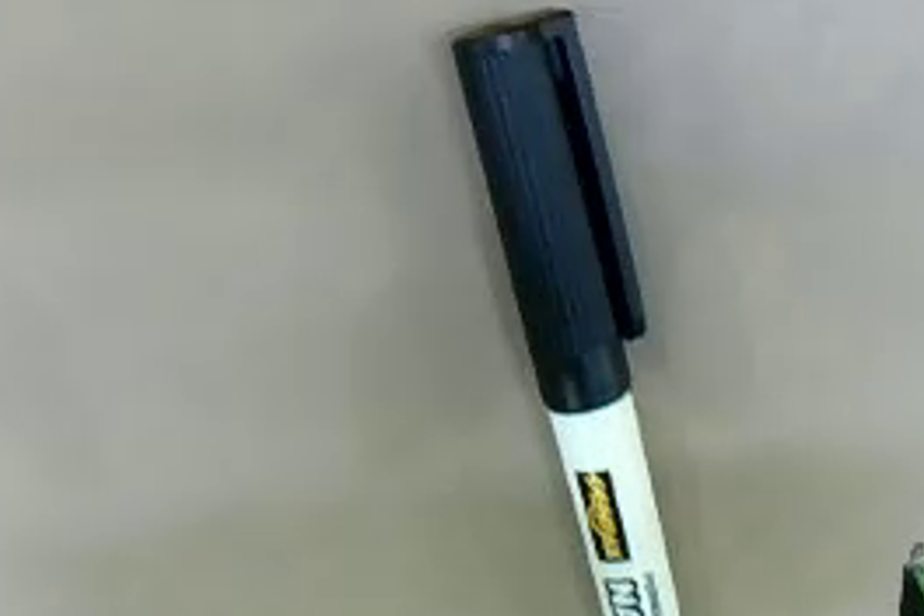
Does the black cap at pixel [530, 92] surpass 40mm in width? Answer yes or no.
No.

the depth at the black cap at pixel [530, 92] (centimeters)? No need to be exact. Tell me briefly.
From where the picture was taken, the black cap at pixel [530, 92] is about 16cm away.

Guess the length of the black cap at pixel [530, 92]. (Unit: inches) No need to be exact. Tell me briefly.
Along its longest axis, the black cap at pixel [530, 92] measures 2in.

